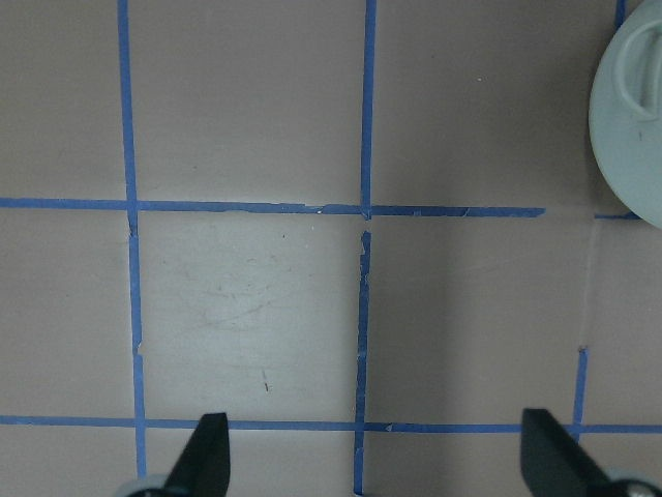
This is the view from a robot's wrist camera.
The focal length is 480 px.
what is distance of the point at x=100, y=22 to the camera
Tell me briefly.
Somewhere near 45.5 centimeters.

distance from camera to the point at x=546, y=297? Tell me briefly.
Looks like 51.2 centimeters.

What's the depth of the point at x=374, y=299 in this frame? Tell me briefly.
51.2 centimeters.

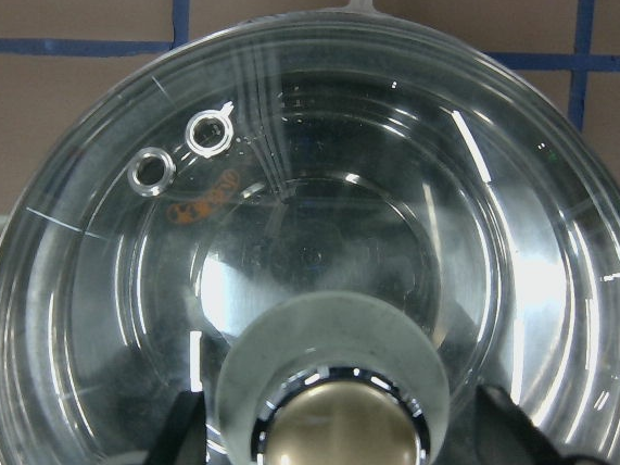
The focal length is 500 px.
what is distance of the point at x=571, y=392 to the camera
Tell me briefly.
Somewhere near 19.6 centimeters.

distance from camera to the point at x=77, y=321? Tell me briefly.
Looks like 18.7 centimeters.

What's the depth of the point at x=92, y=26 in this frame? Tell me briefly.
29.1 centimeters.

